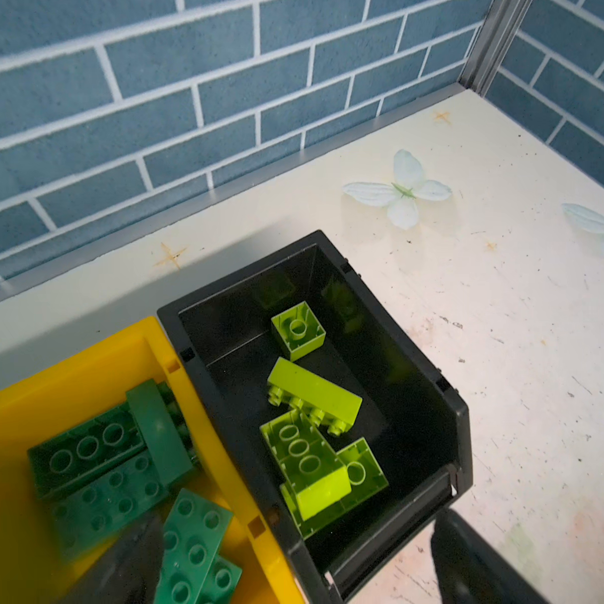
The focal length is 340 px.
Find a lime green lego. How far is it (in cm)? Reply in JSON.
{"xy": [329, 405], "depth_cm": 22.8}
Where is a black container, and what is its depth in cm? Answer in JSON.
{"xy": [413, 416], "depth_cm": 22.3}
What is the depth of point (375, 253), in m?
0.332
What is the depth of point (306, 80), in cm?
34.8
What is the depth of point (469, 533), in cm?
8.1
